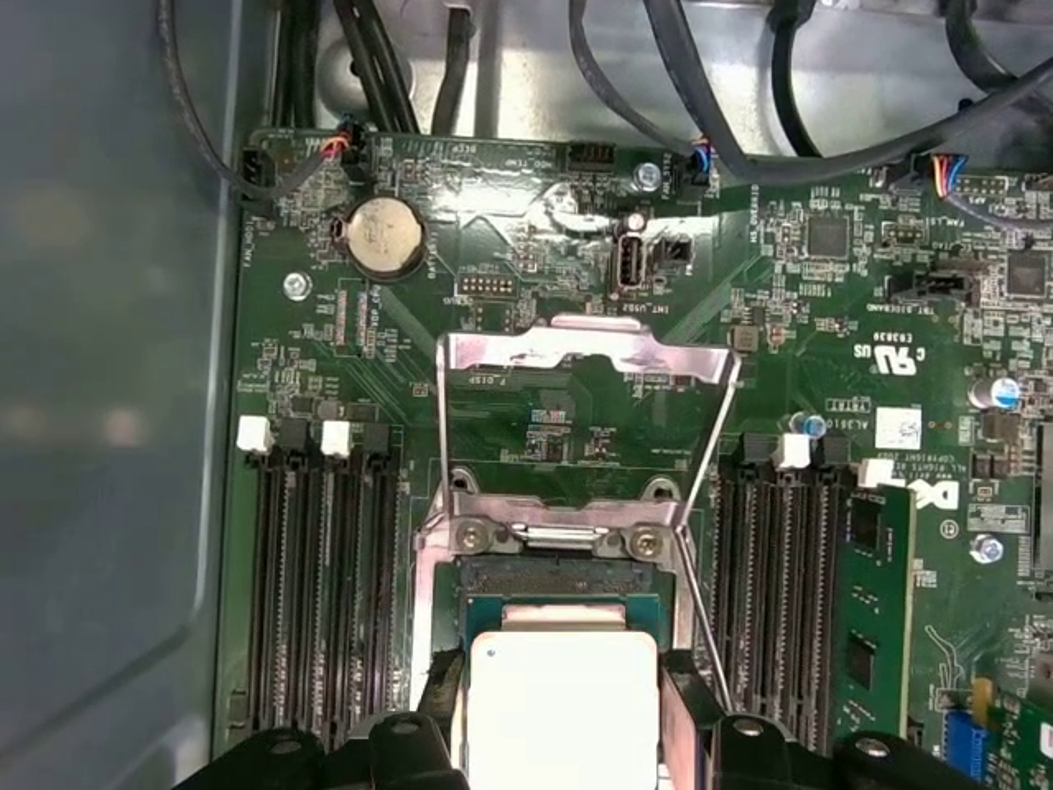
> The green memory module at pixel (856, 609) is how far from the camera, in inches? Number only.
6.5
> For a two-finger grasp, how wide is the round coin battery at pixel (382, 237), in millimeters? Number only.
21
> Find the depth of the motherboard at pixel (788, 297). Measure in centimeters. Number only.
18.2
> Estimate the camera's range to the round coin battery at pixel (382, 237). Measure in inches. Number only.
6.8
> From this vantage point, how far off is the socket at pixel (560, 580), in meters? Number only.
0.155
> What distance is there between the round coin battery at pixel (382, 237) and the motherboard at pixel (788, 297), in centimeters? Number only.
11.3
